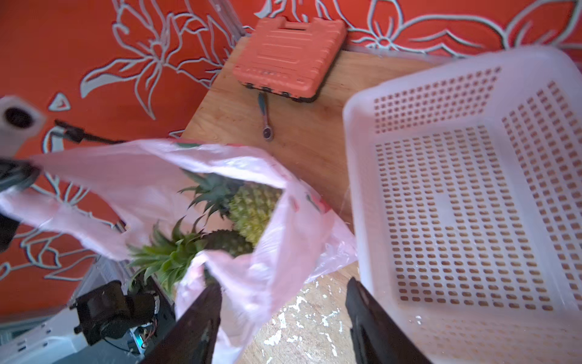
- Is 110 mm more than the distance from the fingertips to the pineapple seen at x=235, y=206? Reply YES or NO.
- NO
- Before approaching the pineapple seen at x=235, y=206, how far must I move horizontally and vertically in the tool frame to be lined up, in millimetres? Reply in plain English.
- It's 88 mm to the left and 111 mm down.
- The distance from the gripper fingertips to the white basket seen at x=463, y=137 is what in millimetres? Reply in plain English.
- Roughly 412 mm.
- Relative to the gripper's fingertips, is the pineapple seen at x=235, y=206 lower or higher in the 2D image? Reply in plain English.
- In the 2D image, the pineapple seen at x=235, y=206 appears higher than the gripper's fingertips.
